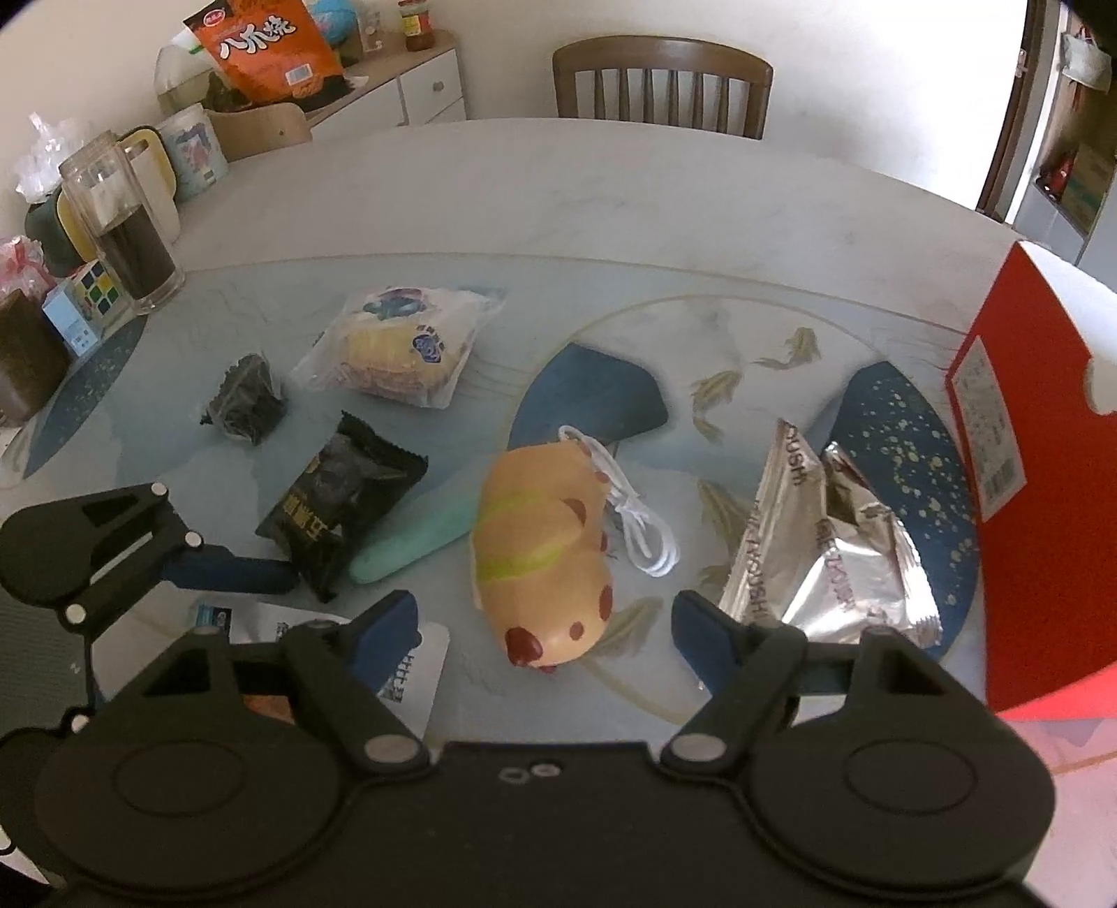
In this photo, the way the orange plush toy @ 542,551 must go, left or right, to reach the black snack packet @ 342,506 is left.
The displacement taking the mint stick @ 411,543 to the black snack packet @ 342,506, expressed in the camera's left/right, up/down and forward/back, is 2.4 cm left, 1.6 cm up and 1.8 cm back.
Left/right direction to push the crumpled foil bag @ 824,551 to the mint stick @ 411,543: left.
